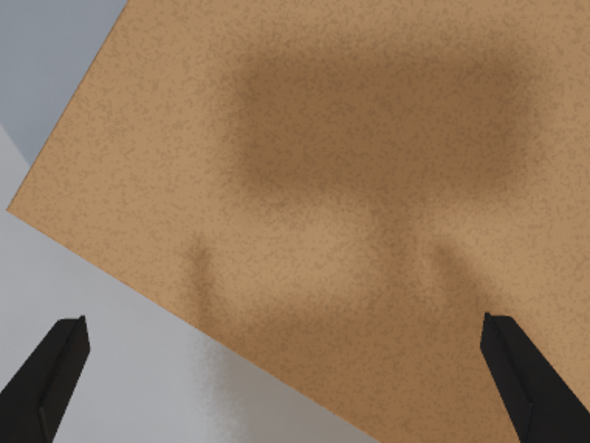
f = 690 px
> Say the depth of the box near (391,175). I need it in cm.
22.0
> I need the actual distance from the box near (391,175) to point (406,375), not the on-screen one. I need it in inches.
2.6
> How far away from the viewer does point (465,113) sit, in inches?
8.5
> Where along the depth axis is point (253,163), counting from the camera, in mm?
219
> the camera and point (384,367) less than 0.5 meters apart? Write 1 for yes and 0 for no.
1
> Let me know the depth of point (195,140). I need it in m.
0.218
